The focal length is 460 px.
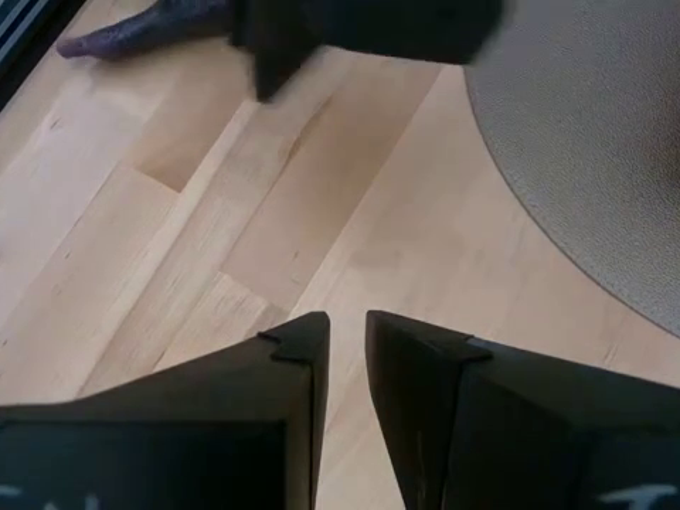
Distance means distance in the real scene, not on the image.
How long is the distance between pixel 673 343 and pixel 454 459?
0.693 feet

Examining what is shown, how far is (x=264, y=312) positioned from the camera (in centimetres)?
23.8

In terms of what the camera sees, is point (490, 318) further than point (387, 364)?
Yes

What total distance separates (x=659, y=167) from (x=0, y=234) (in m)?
0.371

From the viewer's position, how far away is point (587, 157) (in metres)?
0.253

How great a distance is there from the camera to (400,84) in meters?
0.277

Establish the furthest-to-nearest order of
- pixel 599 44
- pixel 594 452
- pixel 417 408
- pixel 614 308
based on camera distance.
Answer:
1. pixel 599 44
2. pixel 614 308
3. pixel 417 408
4. pixel 594 452

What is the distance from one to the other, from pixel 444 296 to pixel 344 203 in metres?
0.073

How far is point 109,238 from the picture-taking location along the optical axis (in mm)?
256

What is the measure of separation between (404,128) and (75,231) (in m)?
0.201

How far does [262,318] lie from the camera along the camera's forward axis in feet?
0.779

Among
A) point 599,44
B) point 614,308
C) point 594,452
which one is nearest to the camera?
point 594,452

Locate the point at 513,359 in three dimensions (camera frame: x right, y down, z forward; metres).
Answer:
(0.024, 0.014, 0.064)

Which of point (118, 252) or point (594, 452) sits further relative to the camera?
point (118, 252)

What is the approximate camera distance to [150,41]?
0.291m

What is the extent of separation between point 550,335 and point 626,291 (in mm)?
42

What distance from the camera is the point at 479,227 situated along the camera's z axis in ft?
0.808

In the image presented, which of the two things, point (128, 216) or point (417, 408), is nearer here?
point (417, 408)

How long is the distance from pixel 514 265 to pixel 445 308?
0.042 meters

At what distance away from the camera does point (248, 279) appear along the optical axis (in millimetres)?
244

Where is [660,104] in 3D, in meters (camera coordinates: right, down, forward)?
(0.172, -0.081, 0.260)

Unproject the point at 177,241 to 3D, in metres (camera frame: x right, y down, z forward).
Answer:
(-0.092, -0.008, 0.253)

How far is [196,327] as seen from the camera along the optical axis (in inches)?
9.34
